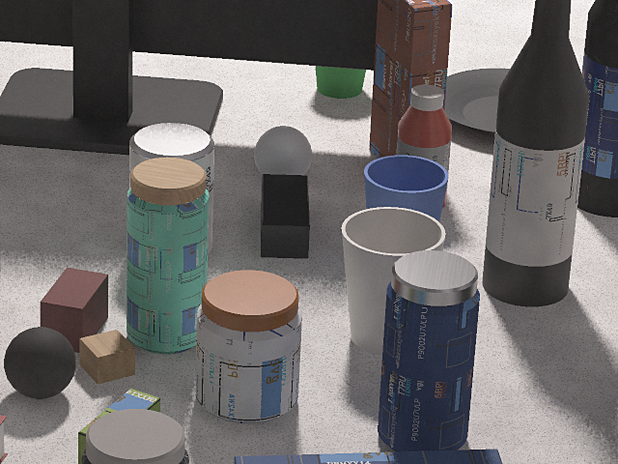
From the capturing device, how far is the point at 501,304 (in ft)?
6.461

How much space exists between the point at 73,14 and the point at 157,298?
453 mm

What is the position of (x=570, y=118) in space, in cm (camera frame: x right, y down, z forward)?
(21.7, -9.4, 188.9)

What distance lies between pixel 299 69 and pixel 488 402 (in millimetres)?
669

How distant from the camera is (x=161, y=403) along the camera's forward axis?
1804 mm

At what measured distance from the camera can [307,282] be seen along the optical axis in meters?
1.989

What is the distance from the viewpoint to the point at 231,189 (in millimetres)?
2142

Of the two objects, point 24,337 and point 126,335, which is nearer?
point 24,337

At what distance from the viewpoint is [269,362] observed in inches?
69.06

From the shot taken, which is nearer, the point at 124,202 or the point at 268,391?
the point at 268,391

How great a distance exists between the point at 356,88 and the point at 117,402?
0.776m

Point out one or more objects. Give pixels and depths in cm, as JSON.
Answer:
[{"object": "block", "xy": [107, 357], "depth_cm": 181.8}, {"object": "box", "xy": [406, 62], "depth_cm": 211.8}]

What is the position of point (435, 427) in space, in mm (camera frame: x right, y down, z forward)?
(97, 149, 1730)

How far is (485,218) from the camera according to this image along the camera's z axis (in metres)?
2.111

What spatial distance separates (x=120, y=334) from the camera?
1846 millimetres

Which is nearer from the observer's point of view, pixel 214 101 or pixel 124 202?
pixel 124 202

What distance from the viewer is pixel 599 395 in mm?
1842

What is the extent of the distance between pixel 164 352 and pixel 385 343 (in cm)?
22.7
